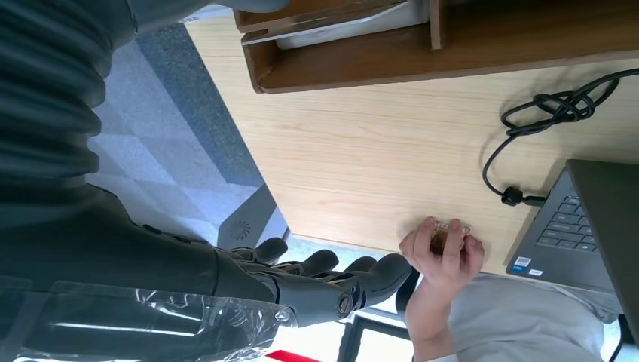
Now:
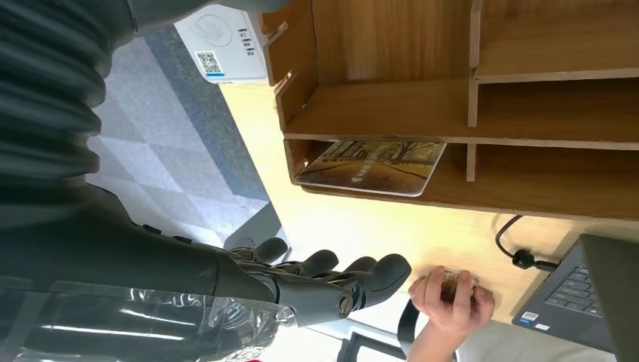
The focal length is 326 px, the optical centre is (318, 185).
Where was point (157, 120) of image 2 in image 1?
[144, 110]
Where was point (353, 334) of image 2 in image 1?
[356, 317]
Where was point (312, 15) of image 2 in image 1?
out of view
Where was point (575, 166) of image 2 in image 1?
[548, 22]
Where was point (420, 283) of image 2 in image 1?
[409, 238]
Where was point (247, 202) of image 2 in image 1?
[242, 190]
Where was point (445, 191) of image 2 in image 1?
[411, 65]
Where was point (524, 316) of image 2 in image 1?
[517, 262]
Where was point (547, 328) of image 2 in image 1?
[540, 273]
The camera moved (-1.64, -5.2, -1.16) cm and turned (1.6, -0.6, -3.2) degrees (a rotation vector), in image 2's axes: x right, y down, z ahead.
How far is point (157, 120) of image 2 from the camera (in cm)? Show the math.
Same point in image 1: (144, 110)
Lens distortion: small
With the camera's turn undone = (144, 110) rotated by (-1.6, 0.6, 3.2) degrees = (154, 111)
Shift in y = 111 - 120 = -9 px, too small to triangulate
Depth ≈ 194.5 cm
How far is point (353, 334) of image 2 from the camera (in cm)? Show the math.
Same point in image 1: (356, 317)
Lens distortion: small
With the camera's turn undone = (356, 317) rotated by (-1.6, 0.6, 3.2) degrees = (352, 330)
Shift in y = 330 - 334 = -4 px, too small to triangulate
Depth ≈ 358.0 cm
